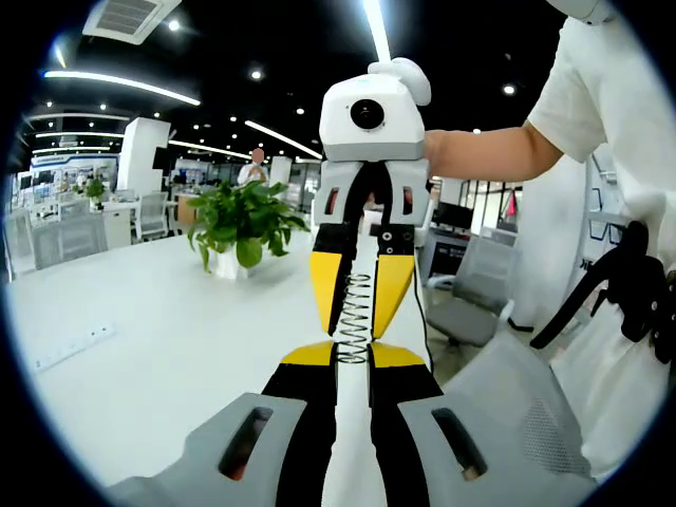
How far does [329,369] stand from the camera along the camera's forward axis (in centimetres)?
8.0

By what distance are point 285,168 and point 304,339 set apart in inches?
208.44

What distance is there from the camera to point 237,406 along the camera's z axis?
0.051 meters

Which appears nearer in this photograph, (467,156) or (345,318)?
(345,318)

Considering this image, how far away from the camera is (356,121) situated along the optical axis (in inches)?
5.08

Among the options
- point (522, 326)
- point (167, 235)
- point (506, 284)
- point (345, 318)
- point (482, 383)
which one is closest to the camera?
point (345, 318)

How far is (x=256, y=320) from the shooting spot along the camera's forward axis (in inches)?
17.44

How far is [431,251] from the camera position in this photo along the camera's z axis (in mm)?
2578

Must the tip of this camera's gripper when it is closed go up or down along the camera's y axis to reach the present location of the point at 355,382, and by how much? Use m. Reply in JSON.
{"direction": "down", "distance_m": 0.163}

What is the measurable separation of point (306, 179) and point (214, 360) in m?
5.177

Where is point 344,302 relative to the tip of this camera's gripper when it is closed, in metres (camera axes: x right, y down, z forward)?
(-0.005, -0.026, 0.013)

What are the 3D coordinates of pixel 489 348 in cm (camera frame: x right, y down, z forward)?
(20.6, 14.6, 25.3)

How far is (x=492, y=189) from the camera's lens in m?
4.152

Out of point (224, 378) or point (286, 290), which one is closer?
point (224, 378)

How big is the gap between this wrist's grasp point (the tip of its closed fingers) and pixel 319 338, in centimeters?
34.3

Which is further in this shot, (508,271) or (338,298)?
(508,271)

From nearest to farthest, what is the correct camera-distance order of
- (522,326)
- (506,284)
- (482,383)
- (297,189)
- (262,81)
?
(482,383) < (506,284) < (522,326) < (262,81) < (297,189)

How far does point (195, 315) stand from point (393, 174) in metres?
0.486

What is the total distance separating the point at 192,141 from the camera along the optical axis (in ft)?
15.838

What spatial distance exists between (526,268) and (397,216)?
8.391ft

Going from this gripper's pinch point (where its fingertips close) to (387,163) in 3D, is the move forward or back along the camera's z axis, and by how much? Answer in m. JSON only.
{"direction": "forward", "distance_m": 0.042}

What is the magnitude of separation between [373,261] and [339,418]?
32.74 inches

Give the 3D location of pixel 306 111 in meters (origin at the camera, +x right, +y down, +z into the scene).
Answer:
(-0.873, -2.915, 4.107)

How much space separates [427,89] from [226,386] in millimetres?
423

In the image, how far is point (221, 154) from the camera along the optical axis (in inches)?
209.61

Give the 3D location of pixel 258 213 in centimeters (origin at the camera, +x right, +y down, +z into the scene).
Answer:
(-22.7, -8.6, 53.4)

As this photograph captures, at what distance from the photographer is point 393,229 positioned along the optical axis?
0.130 meters
